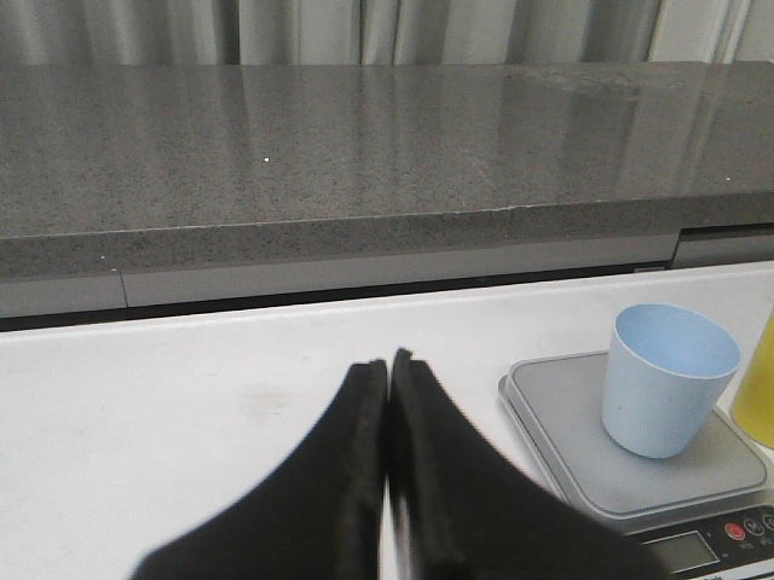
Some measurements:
real length of the cup at [673, 359] ... 10.1 cm
the scale depth from viewpoint ... 37.0 cm
true distance the scale at [697, 506] to the cup at [673, 359] ... 9.1 cm
distance camera to the cup at [673, 359] ... 39.9 cm
